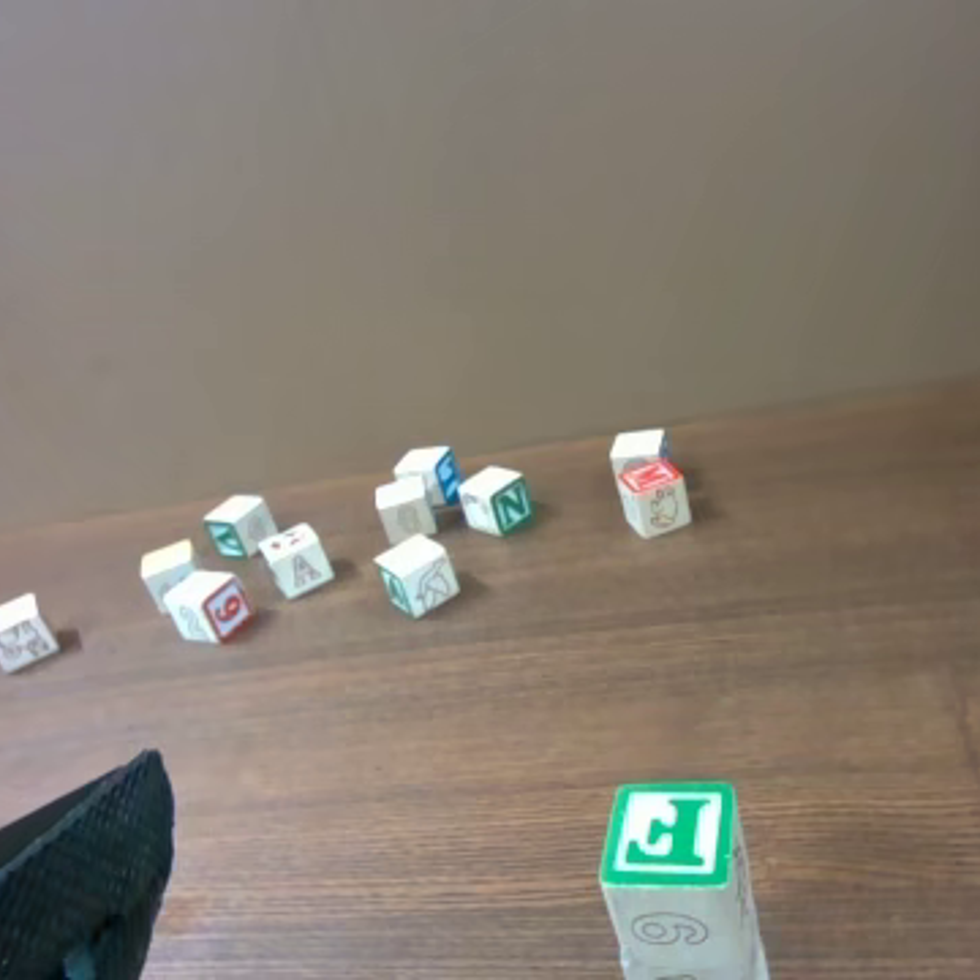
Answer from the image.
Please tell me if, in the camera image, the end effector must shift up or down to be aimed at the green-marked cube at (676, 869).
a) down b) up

a)

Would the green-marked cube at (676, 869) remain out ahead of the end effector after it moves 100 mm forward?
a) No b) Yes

a)

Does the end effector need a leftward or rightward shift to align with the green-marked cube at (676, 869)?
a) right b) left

a)

